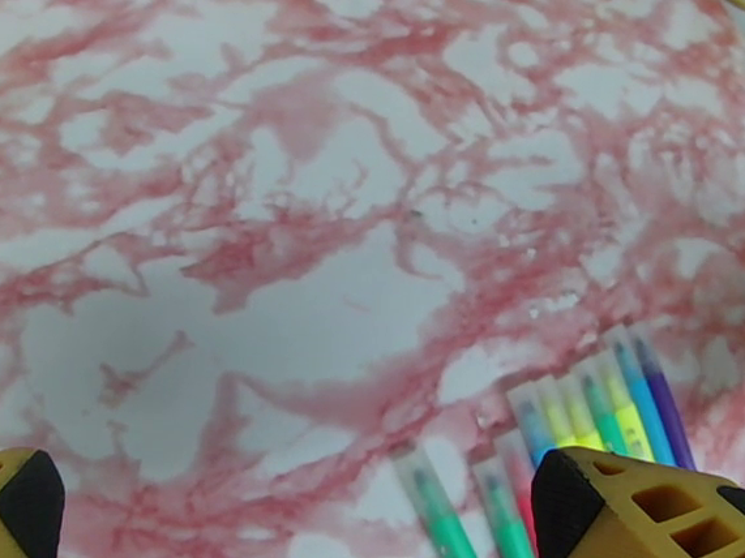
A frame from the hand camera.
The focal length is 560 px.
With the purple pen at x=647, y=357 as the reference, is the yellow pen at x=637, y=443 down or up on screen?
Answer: Down
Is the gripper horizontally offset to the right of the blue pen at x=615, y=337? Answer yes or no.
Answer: No
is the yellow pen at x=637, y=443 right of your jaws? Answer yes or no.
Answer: Yes
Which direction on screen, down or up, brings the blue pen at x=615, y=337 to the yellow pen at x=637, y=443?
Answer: Down
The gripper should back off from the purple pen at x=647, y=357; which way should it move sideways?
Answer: Left
